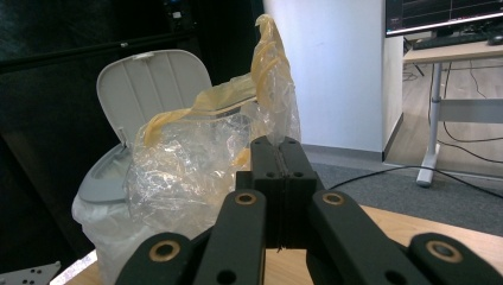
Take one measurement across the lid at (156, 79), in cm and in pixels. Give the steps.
Actual size ≈ 16.5 cm
Opposite edges: (105, 115), (193, 55)
Size in the image = sqrt((193 - 105)^2 + (115 - 55)^2) = 107 px
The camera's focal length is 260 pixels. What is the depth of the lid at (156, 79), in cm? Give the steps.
Depth = focal length * actual size / size in the image = 260 * 16.5 / 107 = 40.1 cm
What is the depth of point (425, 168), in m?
1.49
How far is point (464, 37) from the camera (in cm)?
125.5
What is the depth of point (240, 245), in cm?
5.5
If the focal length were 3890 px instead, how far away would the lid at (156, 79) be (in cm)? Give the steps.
Depth = focal length * actual size / size in the image = 3890 * 16.5 / 107 = 599.9 cm
